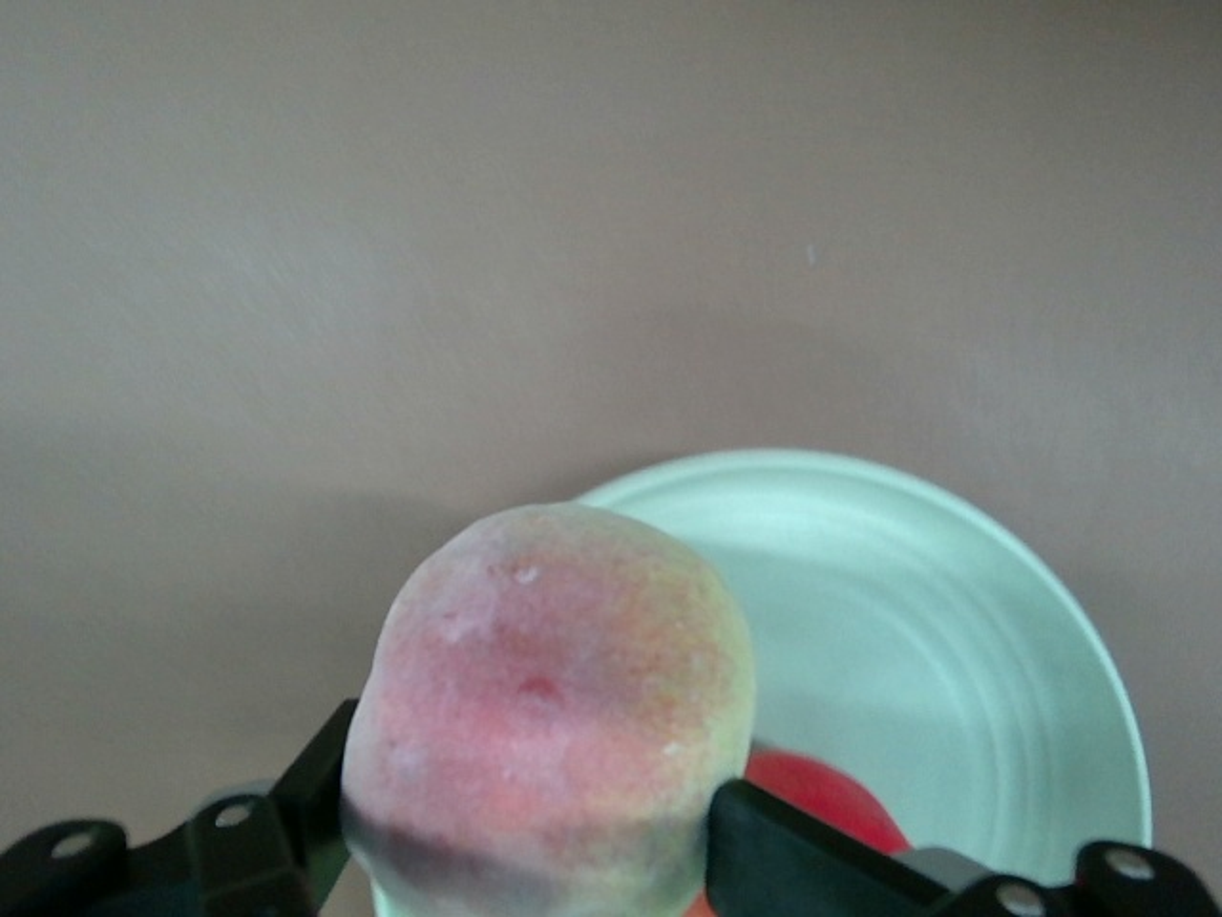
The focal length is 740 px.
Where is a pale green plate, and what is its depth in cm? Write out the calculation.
Pixel: (930, 663)
Endpoints: (646, 469), (1150, 818)
Span in the image = sqrt((1150 - 646)^2 + (818 - 469)^2) = 613 px
Real span: about 17.9 cm
Depth = focal length * real span / span in the image = 740 * 17.9 / 613 = 21.6 cm
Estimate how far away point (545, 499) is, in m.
0.236
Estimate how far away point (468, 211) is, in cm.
23.4
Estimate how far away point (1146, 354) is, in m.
0.242
